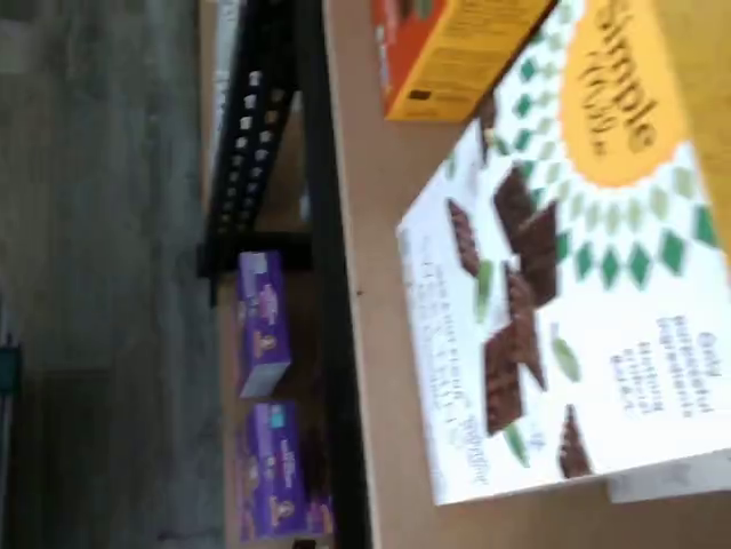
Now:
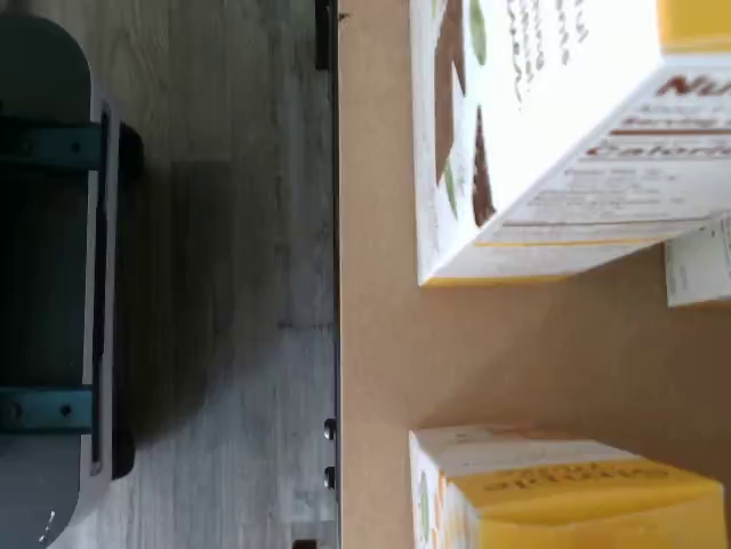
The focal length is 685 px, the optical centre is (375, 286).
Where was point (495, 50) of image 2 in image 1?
[594, 380]
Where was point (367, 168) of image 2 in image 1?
[387, 410]
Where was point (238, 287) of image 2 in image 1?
[115, 499]
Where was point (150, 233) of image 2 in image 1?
[18, 447]
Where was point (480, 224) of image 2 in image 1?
[570, 476]
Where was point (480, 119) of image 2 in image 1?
[572, 412]
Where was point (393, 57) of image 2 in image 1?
[397, 323]
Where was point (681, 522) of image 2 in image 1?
out of view
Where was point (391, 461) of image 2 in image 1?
out of view
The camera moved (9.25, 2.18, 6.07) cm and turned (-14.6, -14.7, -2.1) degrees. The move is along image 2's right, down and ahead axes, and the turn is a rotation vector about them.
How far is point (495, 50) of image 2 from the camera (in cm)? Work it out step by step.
Same point in image 1: (594, 380)
Lens distortion: small
Without the rotation = (594, 380) rotated by (14.6, 14.7, 2.1) degrees = (809, 217)
Shift in x = 809 - 495 = 314 px
Pixels from centre = 809 - 375 = 434 px
Depth = (focal length * move right - pixels from centre * move ahead) / shift = (685 * 9.25 - 434 * 6.07) / 314 = (6336.25 - 2634.38) / 314 = 3701.87 / 314 = 11.8 cm
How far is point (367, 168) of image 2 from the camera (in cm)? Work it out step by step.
Same point in image 1: (387, 410)
Lens distortion: small
Without the rotation = (387, 410) rotated by (14.6, 14.7, 2.1) degrees = (566, 238)
Shift in x = 566 - 367 = 199 px
Pixels from centre = 566 - 375 = 191 px
Depth = (focal length * move right - pixels from centre * move ahead) / shift = (685 * 9.25 - 191 * 6.07) / 199 = (6336.25 - 1159.37) / 199 = 5176.88 / 199 = 26.0 cm
